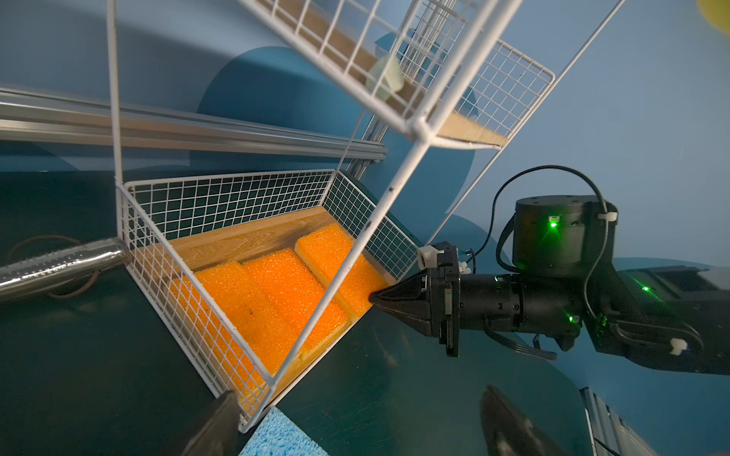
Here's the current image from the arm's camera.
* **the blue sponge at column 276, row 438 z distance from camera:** 19.7 cm
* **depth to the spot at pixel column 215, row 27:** 28.9 cm
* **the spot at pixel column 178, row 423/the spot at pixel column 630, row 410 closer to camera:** the spot at pixel column 178, row 423
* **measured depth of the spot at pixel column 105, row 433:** 16.4 cm
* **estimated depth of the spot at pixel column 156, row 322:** 22.0 cm
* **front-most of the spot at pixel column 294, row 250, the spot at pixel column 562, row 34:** the spot at pixel column 294, row 250
